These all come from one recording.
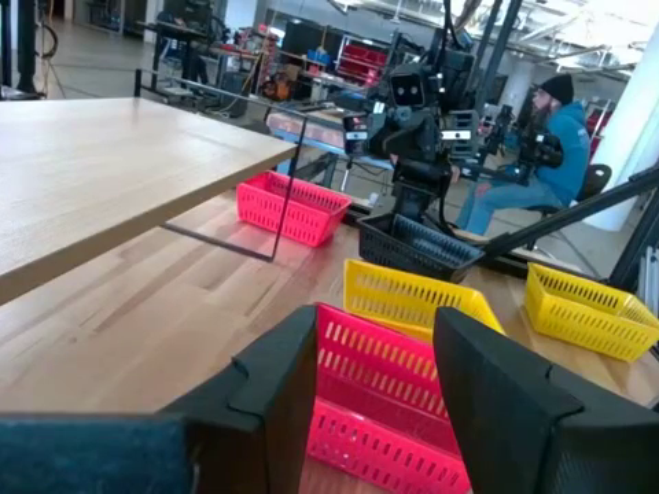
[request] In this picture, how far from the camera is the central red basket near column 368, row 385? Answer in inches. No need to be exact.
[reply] about 15 in
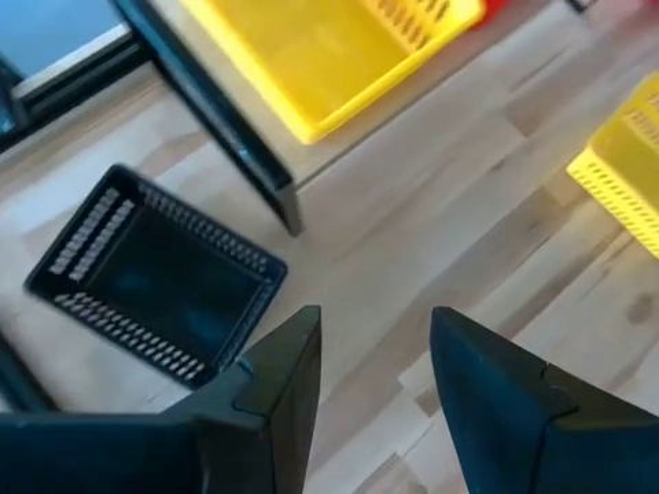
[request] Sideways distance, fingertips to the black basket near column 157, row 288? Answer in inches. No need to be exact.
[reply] left by 7 in
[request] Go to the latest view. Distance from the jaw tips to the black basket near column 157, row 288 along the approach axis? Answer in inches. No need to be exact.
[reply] about 9 in
